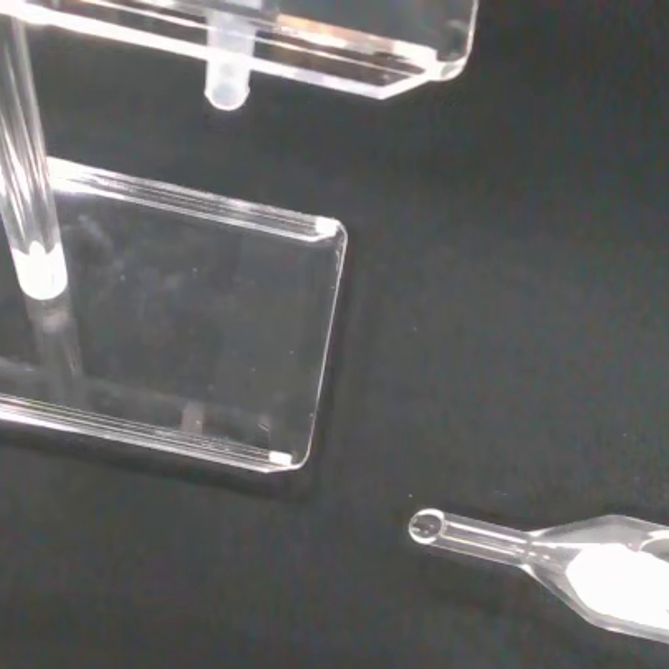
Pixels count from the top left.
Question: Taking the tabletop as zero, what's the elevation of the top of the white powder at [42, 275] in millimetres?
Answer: 29 mm

